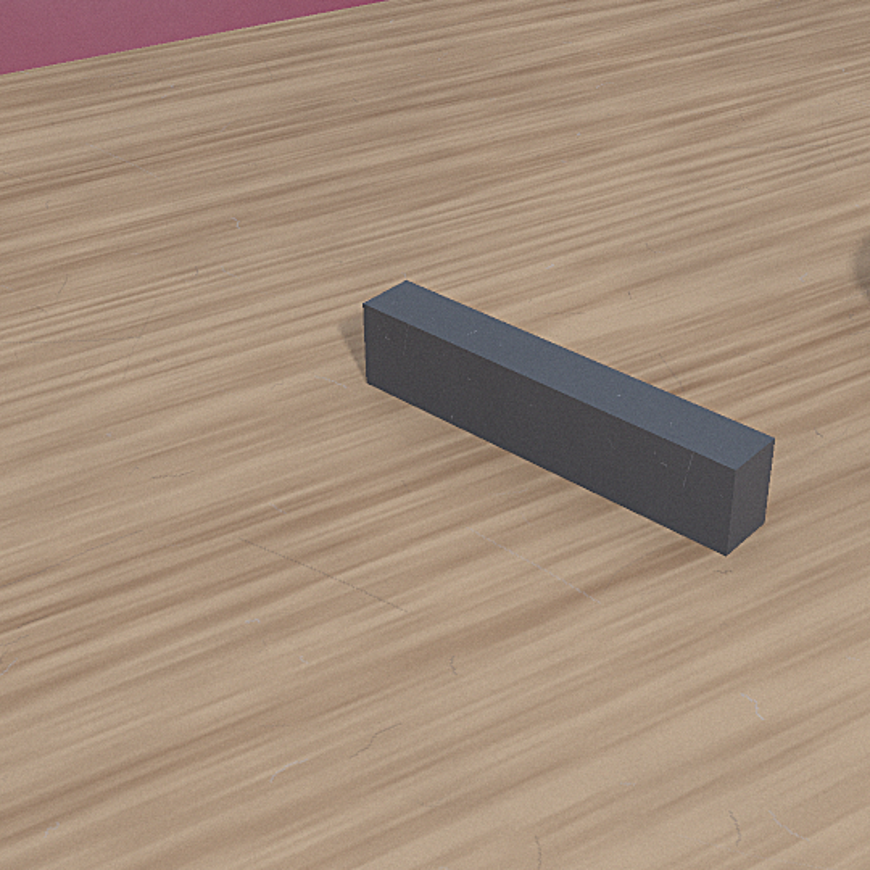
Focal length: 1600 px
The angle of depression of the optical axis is 34 deg.
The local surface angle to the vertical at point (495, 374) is 0 deg.
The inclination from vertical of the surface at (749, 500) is 0 deg.
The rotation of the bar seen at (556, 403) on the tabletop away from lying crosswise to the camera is 42 deg.
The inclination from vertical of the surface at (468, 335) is 90 deg.
